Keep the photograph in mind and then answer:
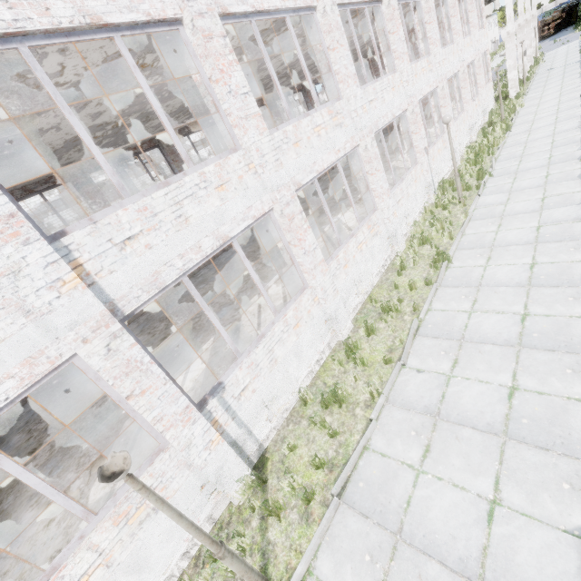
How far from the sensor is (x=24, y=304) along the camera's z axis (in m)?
3.55

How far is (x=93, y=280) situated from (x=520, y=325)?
791 centimetres

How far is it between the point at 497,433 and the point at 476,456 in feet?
1.73

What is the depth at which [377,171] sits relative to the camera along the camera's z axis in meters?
9.38

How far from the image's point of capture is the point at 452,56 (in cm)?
1560

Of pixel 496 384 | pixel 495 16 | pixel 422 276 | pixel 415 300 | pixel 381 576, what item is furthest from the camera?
pixel 495 16

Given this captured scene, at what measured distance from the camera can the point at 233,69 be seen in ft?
17.9

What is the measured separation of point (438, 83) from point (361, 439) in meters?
16.4

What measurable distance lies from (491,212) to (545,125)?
9768mm

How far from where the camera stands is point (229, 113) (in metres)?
5.63

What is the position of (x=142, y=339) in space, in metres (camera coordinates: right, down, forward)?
(-5.84, 1.95, 11.43)

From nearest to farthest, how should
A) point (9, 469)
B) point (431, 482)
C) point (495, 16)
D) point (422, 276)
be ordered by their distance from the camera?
point (9, 469)
point (431, 482)
point (422, 276)
point (495, 16)

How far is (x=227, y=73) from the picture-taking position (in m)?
5.36

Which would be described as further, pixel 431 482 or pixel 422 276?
pixel 422 276

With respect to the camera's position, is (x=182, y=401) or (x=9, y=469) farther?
(x=182, y=401)

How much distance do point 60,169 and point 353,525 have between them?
48.5 ft

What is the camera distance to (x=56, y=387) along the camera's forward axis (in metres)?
11.2

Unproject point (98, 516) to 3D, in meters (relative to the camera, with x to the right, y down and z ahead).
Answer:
(-2.78, 3.28, 4.21)

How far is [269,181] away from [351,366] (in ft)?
15.6

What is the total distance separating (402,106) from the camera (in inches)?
440

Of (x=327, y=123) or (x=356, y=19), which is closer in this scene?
(x=327, y=123)

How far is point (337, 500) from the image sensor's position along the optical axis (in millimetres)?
4750

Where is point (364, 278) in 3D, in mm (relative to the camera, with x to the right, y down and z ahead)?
(2352, -390, 9234)
